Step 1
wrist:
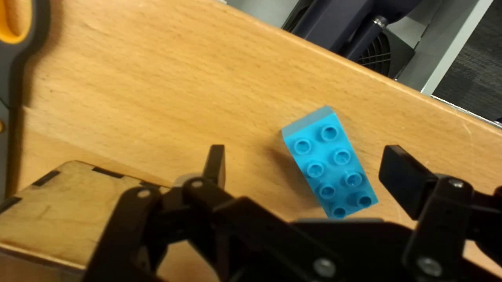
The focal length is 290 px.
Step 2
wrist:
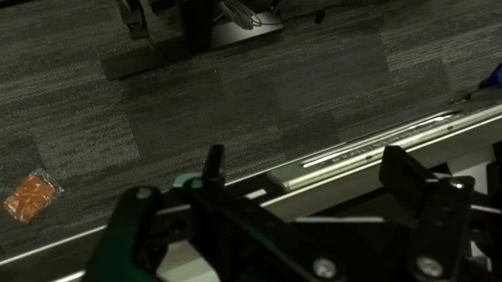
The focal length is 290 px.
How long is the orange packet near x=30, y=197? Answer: 191 mm
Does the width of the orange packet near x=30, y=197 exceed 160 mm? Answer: no
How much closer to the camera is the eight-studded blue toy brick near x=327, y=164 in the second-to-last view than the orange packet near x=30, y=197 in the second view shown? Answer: 899 mm
